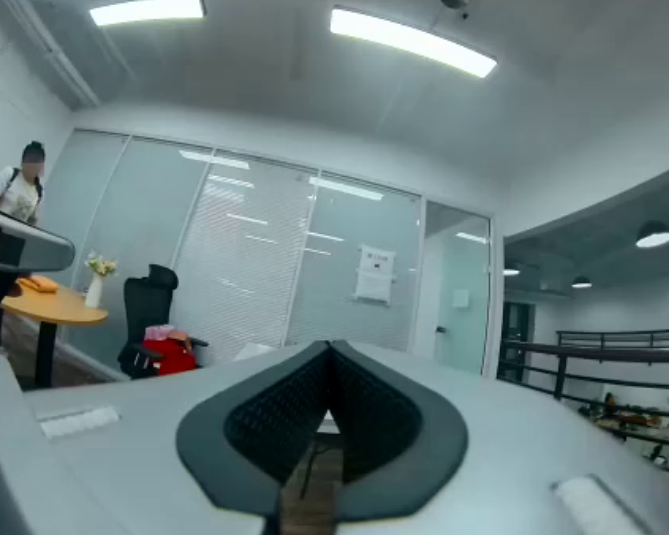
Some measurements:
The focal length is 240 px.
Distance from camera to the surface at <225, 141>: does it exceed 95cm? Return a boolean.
true

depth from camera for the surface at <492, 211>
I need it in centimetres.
Somewhere near 238.2cm.

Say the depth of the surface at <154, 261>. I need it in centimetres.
The surface at <154, 261> sits about 182.6cm away.

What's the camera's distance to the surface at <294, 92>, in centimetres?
Estimated at 217.9cm.

